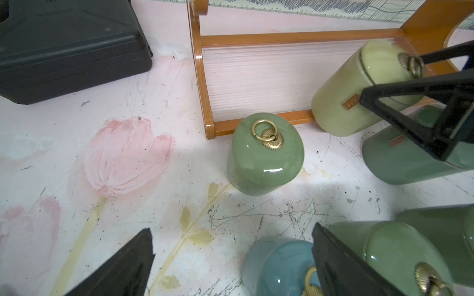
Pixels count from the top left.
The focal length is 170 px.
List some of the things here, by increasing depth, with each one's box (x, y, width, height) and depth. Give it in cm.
- green canister: [328, 221, 127, 75], 13.5 cm
- green canister: [227, 113, 77, 83], 15.3 cm
- green canister: [312, 39, 112, 98], 21.5 cm

